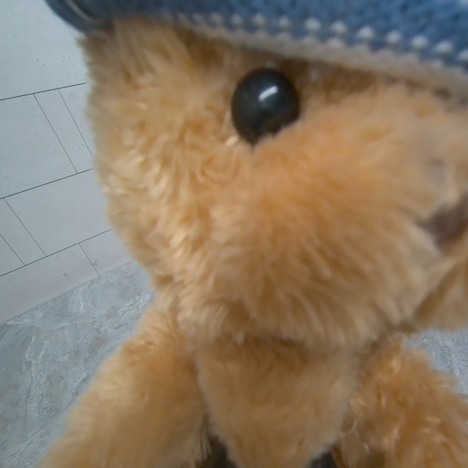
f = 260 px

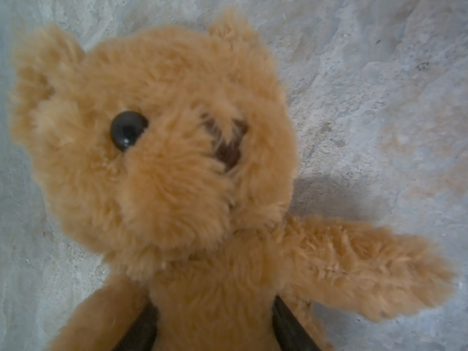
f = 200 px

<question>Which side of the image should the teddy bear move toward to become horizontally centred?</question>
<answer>right</answer>
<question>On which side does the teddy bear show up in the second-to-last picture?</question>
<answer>right</answer>
